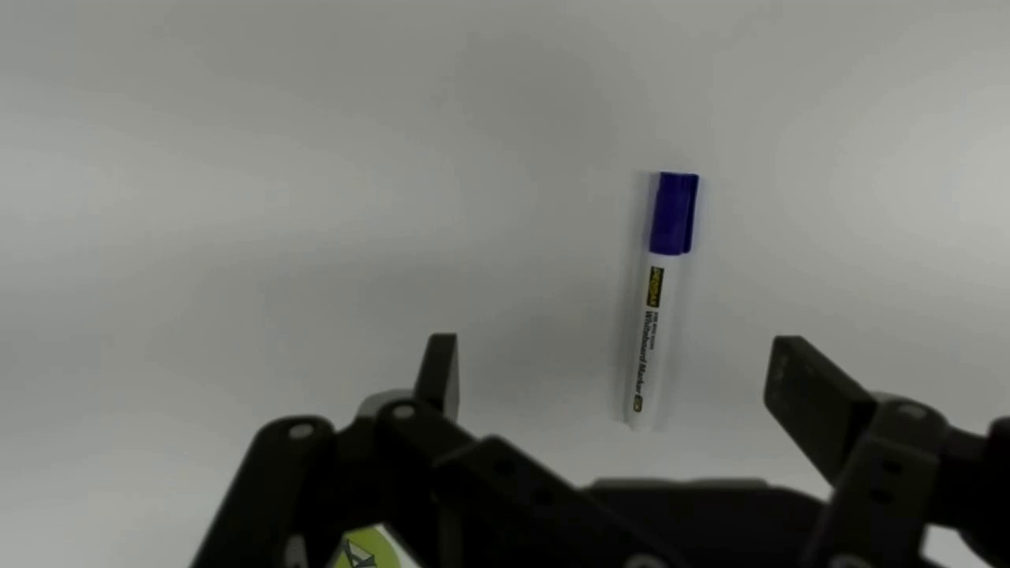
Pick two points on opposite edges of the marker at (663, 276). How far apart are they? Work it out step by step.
True size ≈ 13.5 cm
Endpoints: (637, 430), (681, 174)
Apparent size = sqrt((681 - 637)^2 + (430 - 174)^2) = 260 px
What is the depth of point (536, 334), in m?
0.30
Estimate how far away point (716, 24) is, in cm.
25.9
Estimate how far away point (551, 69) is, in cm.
26.5
